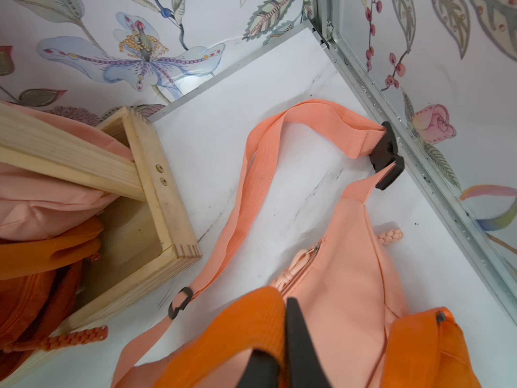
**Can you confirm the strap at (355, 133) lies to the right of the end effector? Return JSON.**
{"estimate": true}

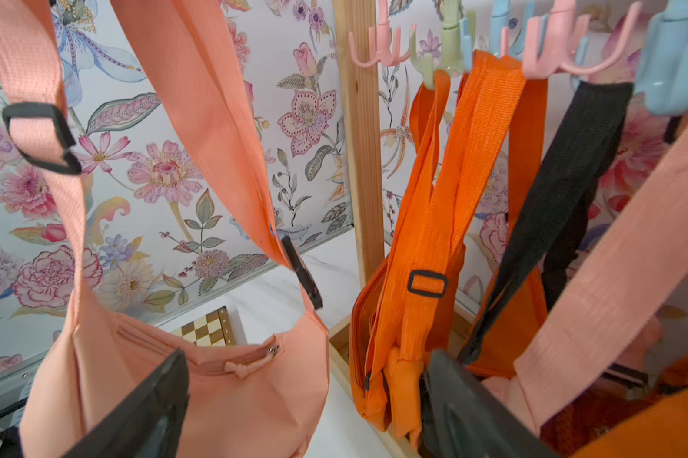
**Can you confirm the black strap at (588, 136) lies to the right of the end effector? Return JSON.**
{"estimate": true}

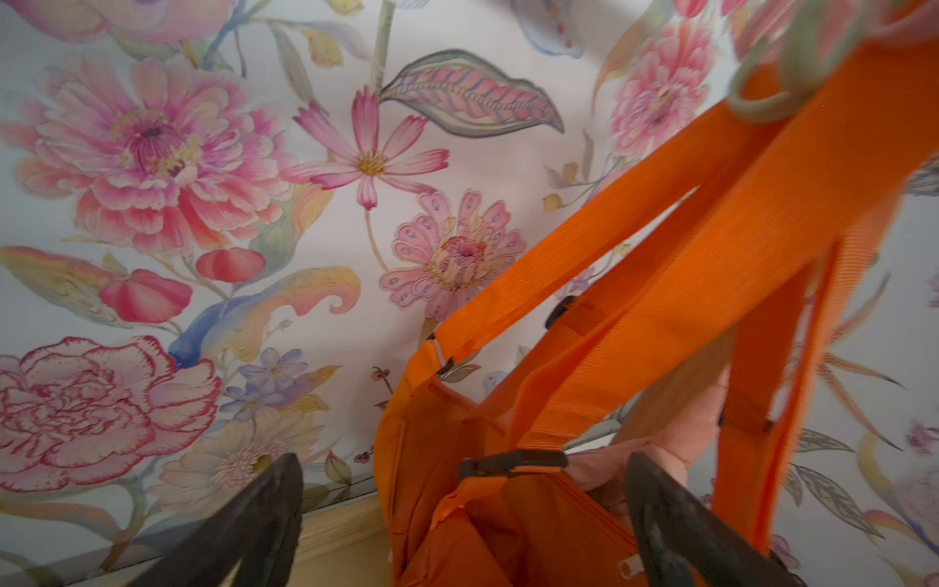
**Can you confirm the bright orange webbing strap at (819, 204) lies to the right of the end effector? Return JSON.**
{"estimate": true}

